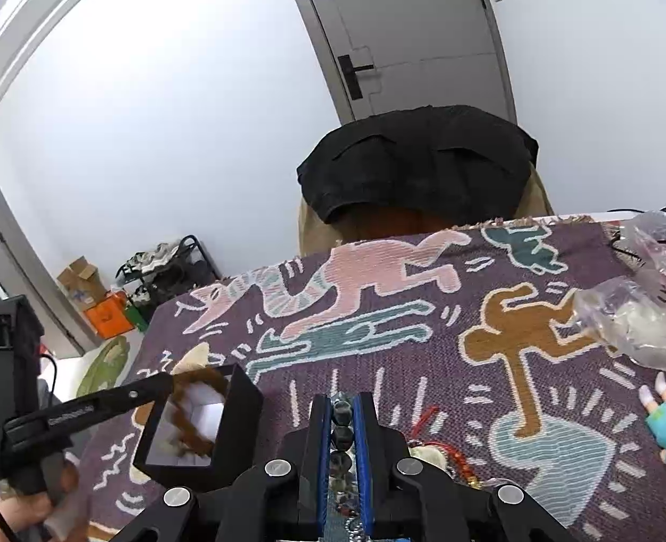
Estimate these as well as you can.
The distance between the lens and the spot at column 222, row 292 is 53 centimeters.
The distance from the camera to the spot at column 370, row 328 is 37 centimeters.
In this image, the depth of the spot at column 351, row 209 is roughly 65 centimeters.
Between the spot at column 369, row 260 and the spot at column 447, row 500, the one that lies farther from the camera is the spot at column 369, row 260.
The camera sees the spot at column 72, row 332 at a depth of 217 centimeters.
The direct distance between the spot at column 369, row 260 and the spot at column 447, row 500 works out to 41 centimeters.
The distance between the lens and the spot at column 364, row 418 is 10 centimeters.
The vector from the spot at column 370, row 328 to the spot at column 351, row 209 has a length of 33 centimeters.
